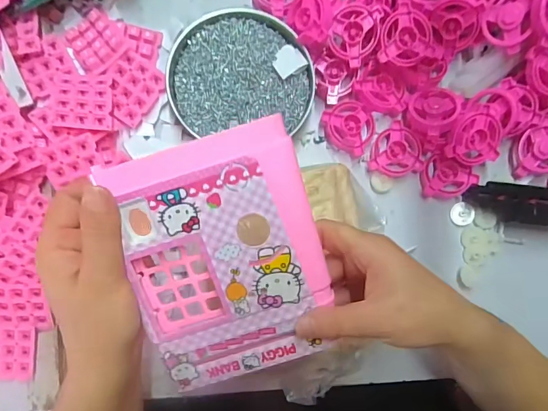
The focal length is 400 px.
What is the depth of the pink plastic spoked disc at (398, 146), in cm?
39.5
